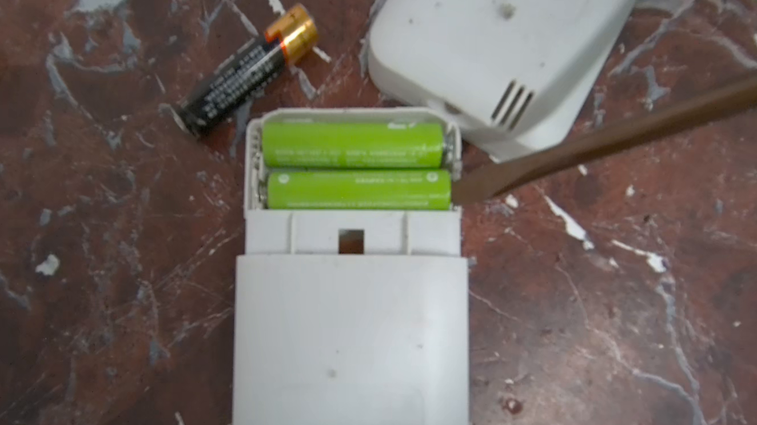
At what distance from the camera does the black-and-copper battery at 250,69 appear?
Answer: About 9.8 centimeters.
